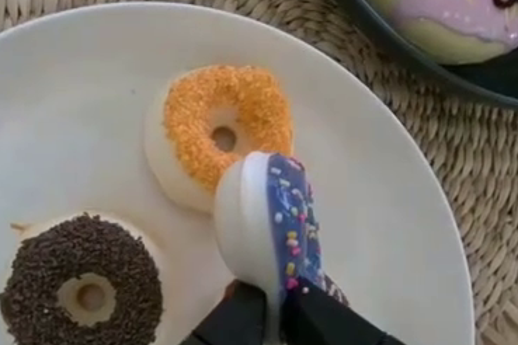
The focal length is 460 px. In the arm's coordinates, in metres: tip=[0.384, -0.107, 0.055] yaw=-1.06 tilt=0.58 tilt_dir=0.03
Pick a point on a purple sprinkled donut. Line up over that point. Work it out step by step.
Purple sprinkled donut: pixel (271, 226)
Going straight down, the gripper lands at: (204, 294)
Gap right in the image ~ -0.003 m
Gap up in the image ~ 0.014 m
Image right, in the arm's axes = (cos(yaw), sin(yaw)) = (cos(-1.06), sin(-1.06)) = (0.489, -0.872)
Image up, in the arm's axes = (-sin(yaw), cos(yaw)) = (0.872, 0.489)
Move = gap right * image right + gap up * image up = -0.003 * (0.489, -0.872) + 0.014 * (0.872, 0.489) = (0.011, 0.009) m
Goal = tip + move = (0.384, -0.107) + (0.011, 0.009) = (0.395, -0.098) m
Length of the move = sqrt(0.011**2 + 0.009**2) = 0.014 m
Lined up before the move (within 0.02 m)? 0.014 < 0.02, so yes
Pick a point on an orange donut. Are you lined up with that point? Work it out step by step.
Orange donut: pixel (215, 126)
Going straight down, the gripper lands at: (204, 294)
Gap right in the image ~ -0.004 m
Gap up in the image ~ 0.050 m
Image right, in the arm's axes = (cos(yaw), sin(yaw)) = (cos(-1.06), sin(-1.06)) = (0.489, -0.872)
Image up, in the arm's axes = (-sin(yaw), cos(yaw)) = (0.872, 0.489)
Move = gap right * image right + gap up * image up = -0.004 * (0.489, -0.872) + 0.050 * (0.872, 0.489) = (0.042, 0.028) m
Goal = tip + move = (0.384, -0.107) + (0.042, 0.028) = (0.426, -0.079) m
Length of the move = sqrt(0.042**2 + 0.028**2) = 0.050 m
Lined up (within 0.02 m)? 0.050 >= 0.02, so no
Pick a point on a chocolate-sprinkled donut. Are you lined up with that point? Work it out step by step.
Chocolate-sprinkled donut: pixel (79, 296)
Going straight down, the gripper lands at: (204, 294)
Gap right in the image ~ -0.042 m
Gap up in the image ~ -0.001 m
Image right, in the arm's axes = (cos(yaw), sin(yaw)) = (cos(-1.06), sin(-1.06)) = (0.489, -0.872)
Image up, in the arm's axes = (-sin(yaw), cos(yaw)) = (0.872, 0.489)
Move = gap right * image right + gap up * image up = -0.042 * (0.489, -0.872) + (-0.001) * (0.872, 0.489) = (-0.021, 0.036) m
Goal = tip + move = (0.384, -0.107) + (-0.021, 0.036) = (0.363, -0.071) m
Length of the move = sqrt((-0.021)**2 + 0.036**2) = 0.042 m
Lined up (within 0.02 m)? 0.042 >= 0.02, so no
